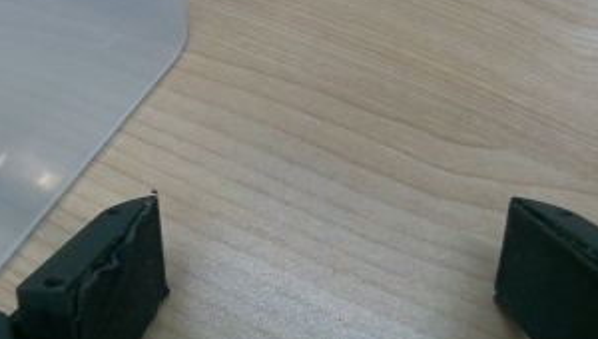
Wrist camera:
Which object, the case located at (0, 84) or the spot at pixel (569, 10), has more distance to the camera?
Probably the spot at pixel (569, 10).
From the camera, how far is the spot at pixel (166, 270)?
Close to 10.4 centimetres.
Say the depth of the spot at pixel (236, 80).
It's 13.6 centimetres away.
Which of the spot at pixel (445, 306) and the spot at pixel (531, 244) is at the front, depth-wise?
Looks like the spot at pixel (531, 244).
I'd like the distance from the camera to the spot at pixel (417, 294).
10.3 centimetres or so.
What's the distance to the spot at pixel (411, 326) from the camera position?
The camera is 9.9 centimetres from the spot at pixel (411, 326).
